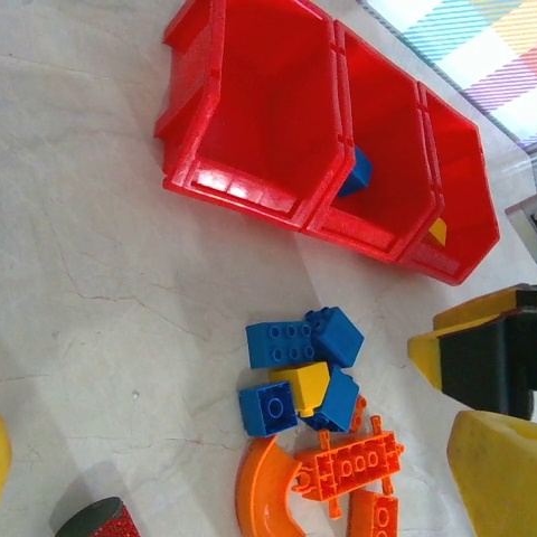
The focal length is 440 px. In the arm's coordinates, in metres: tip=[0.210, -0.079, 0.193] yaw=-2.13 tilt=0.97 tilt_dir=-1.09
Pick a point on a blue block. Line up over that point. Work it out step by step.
Blue block: pixel (269, 414)
Where the gripper would land: (23, 430)
Offset right in the picture ≈ 0.150 m
Offset up in the picture ≈ 0.009 m
Picture right, in the arm's axes = (cos(yaw), sin(yaw)) = (cos(-2.13), sin(-2.13)) = (-0.531, -0.848)
Picture up, in the arm's axes = (-sin(yaw), cos(yaw)) = (0.848, -0.531)
Move = offset right × picture right + offset up × picture up = 0.150 × (-0.531, -0.848) + 0.009 × (0.848, -0.531) = (-0.072, -0.132) m
New position = tip + move = (0.210, -0.079) + (-0.072, -0.132) = (0.138, -0.211) m
Length of the move = √((-0.072)² + (-0.132)²) = 0.150 m
Lined up before moving (within 0.02 m)? 0.150 ≥ 0.02, so no
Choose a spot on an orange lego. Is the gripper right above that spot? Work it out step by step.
Orange lego: pixel (269, 470)
Where the gripper would land: (23, 430)
Offset right in the picture ≈ 0.156 m
Offset up in the picture ≈ -0.027 m
Picture right, in the arm's axes = (cos(yaw), sin(yaw)) = (cos(-2.13), sin(-2.13)) = (-0.531, -0.848)
Picture up, in the arm's axes = (-sin(yaw), cos(yaw)) = (0.848, -0.531)
Move = offset right × picture right + offset up × picture up = 0.156 × (-0.531, -0.848) + (-0.027) × (0.848, -0.531) = (-0.106, -0.118) m
New position = tip + move = (0.210, -0.079) + (-0.106, -0.118) = (0.104, -0.197) m
Length of the move = √((-0.106)² + (-0.118)²) = 0.159 m
Lined up (within 0.02 m)? 0.159 ≥ 0.02, so no
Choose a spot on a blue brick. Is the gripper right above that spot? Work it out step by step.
Blue brick: pixel (338, 340)
Where the gripper would land: (23, 430)
Offset right in the picture ≈ 0.215 m
Offset up in the picture ≈ 0.064 m
Picture right, in the arm's axes = (cos(yaw), sin(yaw)) = (cos(-2.13), sin(-2.13)) = (-0.531, -0.848)
Picture up, in the arm's axes = (-sin(yaw), cos(yaw)) = (0.848, -0.531)
Move = offset right × picture right + offset up × picture up = 0.215 × (-0.531, -0.848) + 0.064 × (0.848, -0.531) = (-0.060, -0.216) m
New position = tip + move = (0.210, -0.079) + (-0.060, -0.216) = (0.150, -0.295) m
Length of the move = √((-0.060)² + (-0.216)²) = 0.224 m
Lined up (within 0.02 m)? 0.224 ≥ 0.02, so no
